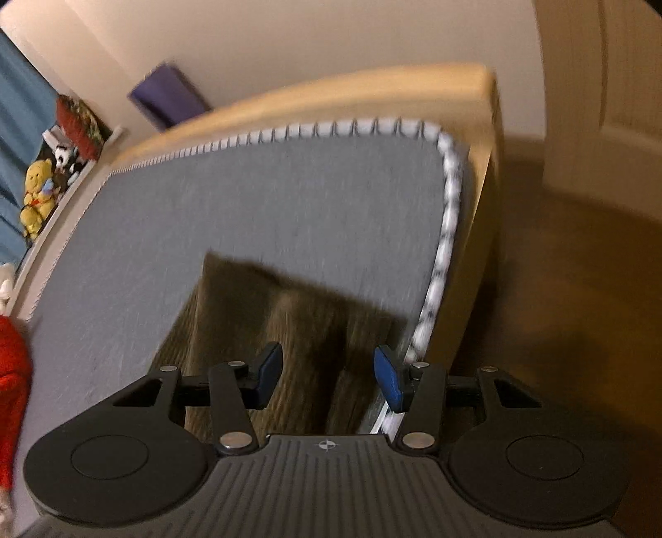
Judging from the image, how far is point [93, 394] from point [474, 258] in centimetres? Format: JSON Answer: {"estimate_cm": 55.3}
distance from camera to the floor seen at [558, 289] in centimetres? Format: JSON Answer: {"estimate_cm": 49.2}
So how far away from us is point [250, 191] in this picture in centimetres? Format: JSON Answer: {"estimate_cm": 39.8}
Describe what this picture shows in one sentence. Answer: A black gripper points toward a brown cloth lying on a grey surface with a black-and-white edge and a wooden frame, with some stuffed toys and a blue curtain in the background.
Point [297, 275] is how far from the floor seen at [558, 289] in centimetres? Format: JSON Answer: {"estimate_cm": 52.8}
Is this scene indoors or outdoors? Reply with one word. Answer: Indoors
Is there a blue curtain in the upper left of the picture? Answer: Yes, there is a blue curtain in the upper left corner.
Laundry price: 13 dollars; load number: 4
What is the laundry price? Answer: 13 dollars
